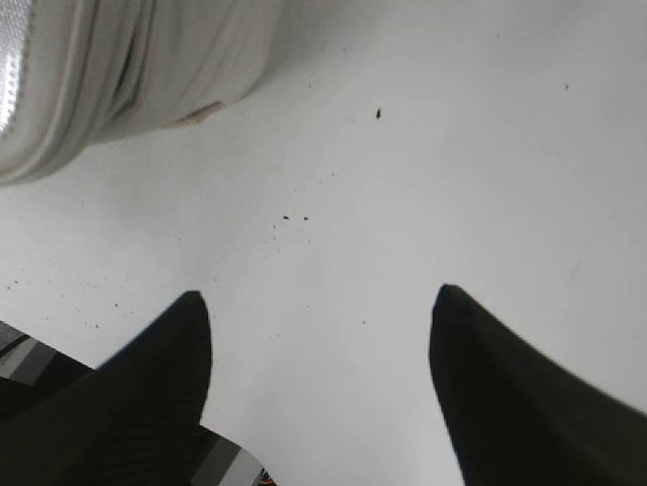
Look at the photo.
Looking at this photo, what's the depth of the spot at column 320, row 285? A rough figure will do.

30 cm

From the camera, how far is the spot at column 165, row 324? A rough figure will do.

10 cm

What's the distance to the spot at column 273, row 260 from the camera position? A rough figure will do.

30 cm

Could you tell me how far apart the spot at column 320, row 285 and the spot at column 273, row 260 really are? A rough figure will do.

3 cm

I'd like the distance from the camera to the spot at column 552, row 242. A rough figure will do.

27 cm

